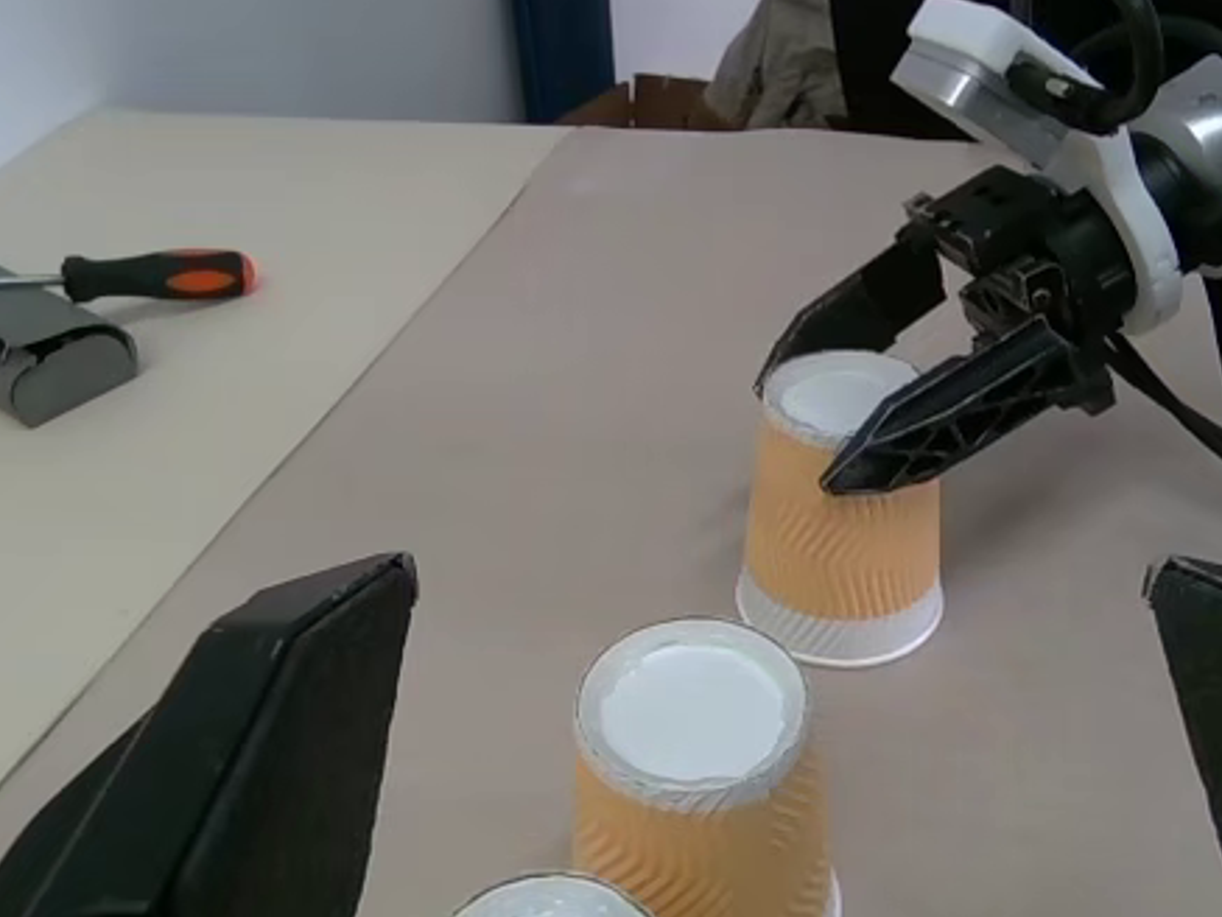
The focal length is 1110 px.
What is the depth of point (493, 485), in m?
0.445
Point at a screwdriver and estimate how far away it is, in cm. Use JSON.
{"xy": [174, 275], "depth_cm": 56.5}
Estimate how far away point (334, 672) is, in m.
0.082
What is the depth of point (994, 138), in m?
0.307
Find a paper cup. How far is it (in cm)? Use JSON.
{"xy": [697, 759], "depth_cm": 23.1}
